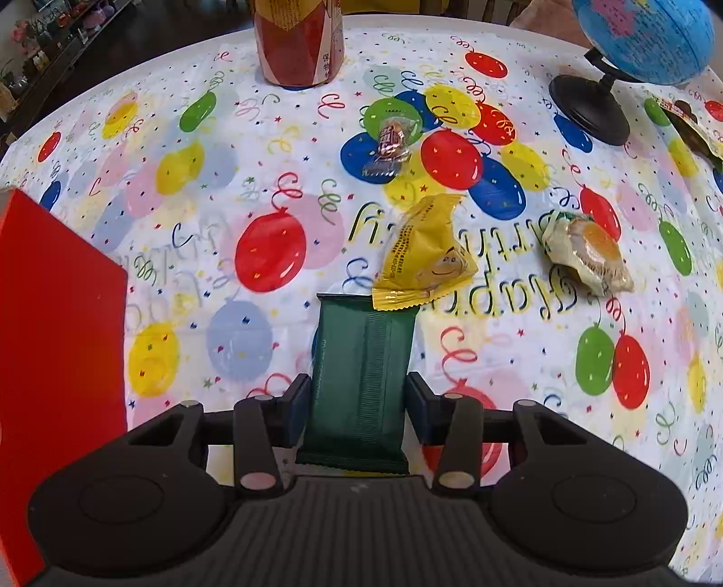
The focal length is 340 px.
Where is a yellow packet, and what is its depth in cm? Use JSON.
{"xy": [424, 253], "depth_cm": 15.1}
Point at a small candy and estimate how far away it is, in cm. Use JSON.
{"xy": [392, 144], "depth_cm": 20.1}
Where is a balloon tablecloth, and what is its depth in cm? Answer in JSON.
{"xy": [271, 149], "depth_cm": 21.3}
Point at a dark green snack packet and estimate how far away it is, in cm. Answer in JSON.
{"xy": [362, 360], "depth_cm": 14.7}
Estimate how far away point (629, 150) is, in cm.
22.6
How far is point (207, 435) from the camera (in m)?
0.086
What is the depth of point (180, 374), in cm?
16.6
